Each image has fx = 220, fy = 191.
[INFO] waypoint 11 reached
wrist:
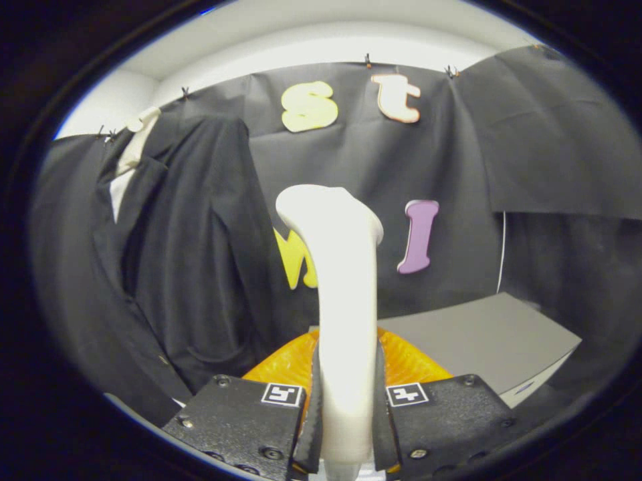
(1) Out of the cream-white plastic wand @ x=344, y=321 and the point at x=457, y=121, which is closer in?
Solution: The cream-white plastic wand @ x=344, y=321.
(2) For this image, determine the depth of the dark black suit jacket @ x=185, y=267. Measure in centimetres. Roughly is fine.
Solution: 22 cm.
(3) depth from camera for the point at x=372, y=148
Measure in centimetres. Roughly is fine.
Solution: 64 cm.
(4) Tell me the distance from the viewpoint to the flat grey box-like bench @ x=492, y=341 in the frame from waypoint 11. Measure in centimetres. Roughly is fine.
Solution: 27 cm.
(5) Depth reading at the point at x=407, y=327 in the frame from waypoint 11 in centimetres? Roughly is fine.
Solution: 42 cm.
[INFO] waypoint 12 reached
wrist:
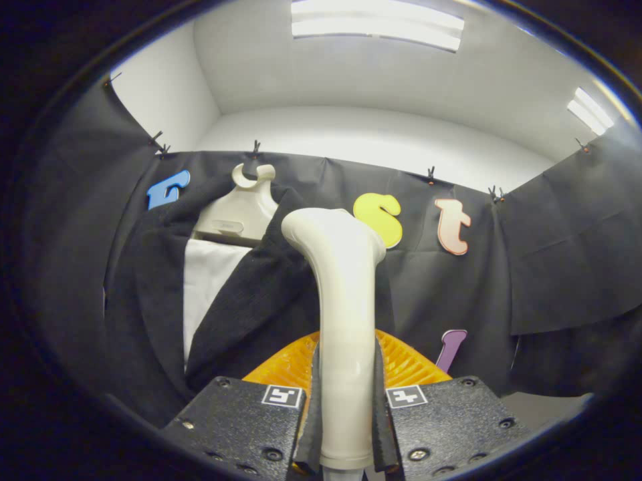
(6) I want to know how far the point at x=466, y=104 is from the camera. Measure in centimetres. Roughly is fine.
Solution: 105 cm.
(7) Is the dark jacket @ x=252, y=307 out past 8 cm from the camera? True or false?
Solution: True.
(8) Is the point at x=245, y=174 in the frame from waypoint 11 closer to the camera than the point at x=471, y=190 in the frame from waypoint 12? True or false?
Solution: True.
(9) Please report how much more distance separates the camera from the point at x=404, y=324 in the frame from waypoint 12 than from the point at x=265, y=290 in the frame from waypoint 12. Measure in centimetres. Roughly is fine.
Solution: 43 cm.
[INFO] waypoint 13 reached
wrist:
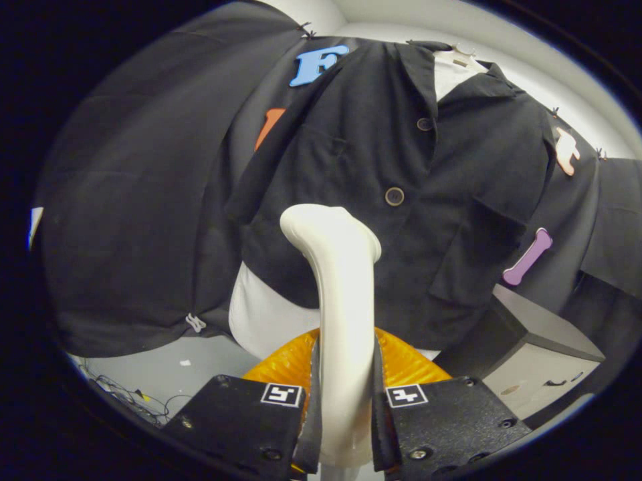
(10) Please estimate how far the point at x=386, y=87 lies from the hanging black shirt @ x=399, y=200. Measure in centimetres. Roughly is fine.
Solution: 21 cm.
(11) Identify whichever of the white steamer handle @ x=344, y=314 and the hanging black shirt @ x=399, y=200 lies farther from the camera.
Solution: The hanging black shirt.
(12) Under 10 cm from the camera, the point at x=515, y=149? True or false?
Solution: False.
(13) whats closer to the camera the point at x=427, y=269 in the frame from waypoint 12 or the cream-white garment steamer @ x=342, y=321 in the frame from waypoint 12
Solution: The cream-white garment steamer @ x=342, y=321 in the frame from waypoint 12.
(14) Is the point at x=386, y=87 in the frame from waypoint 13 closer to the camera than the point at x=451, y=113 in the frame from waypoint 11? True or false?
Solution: True.
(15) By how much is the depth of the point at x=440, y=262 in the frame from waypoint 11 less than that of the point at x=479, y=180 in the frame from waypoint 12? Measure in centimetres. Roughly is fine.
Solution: 20 cm.
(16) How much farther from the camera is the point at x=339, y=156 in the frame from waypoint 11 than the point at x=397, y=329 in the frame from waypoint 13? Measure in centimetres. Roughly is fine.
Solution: 42 cm.
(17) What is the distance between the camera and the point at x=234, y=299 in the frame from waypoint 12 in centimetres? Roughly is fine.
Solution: 19 cm.
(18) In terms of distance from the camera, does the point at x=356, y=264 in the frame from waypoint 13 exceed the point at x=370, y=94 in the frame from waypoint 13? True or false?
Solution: False.
